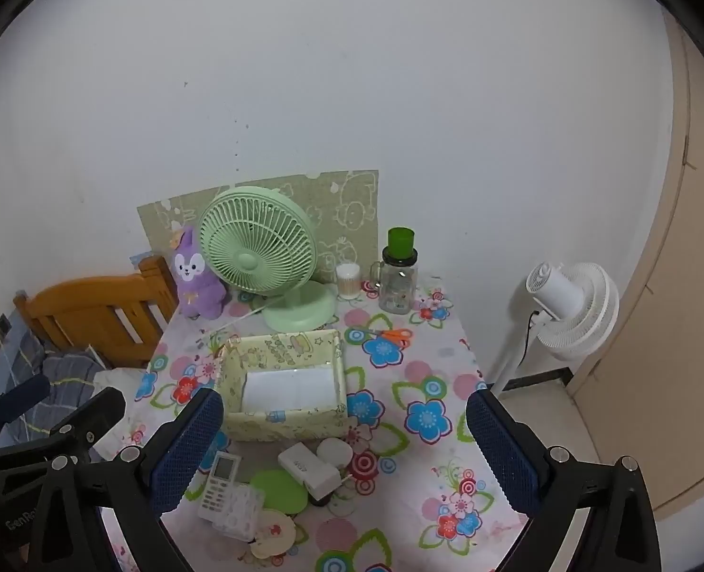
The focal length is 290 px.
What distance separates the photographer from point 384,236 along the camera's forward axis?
69.9cm

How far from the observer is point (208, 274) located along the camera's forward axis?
2.032 feet

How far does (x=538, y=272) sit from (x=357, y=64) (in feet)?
2.137

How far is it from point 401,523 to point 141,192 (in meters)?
0.855

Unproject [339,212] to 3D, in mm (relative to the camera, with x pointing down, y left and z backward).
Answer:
(-168, 28, -654)

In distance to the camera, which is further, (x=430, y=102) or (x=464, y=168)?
(x=464, y=168)

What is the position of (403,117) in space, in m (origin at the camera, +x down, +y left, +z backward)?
(-0.350, -0.108, -0.528)

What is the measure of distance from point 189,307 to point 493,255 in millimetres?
812

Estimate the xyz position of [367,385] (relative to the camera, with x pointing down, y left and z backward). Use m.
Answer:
(0.178, -0.028, -0.500)

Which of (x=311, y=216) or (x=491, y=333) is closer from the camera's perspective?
(x=311, y=216)

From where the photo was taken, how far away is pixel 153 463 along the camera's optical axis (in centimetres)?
5.6

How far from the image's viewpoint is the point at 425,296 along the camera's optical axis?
2.274 ft

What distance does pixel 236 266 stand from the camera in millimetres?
461

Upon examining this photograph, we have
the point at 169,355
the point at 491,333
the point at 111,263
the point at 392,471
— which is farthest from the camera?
the point at 491,333

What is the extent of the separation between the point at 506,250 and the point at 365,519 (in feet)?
2.408

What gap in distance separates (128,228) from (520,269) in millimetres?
1122

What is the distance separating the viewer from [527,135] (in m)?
0.541

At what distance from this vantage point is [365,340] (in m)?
0.589

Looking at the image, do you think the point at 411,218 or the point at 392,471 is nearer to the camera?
the point at 392,471

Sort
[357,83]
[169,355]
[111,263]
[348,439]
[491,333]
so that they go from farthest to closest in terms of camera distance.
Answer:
[491,333] > [111,263] > [169,355] > [357,83] > [348,439]

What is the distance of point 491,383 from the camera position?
1147 mm

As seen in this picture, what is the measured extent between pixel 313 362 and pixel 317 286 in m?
0.234

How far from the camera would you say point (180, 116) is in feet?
1.542
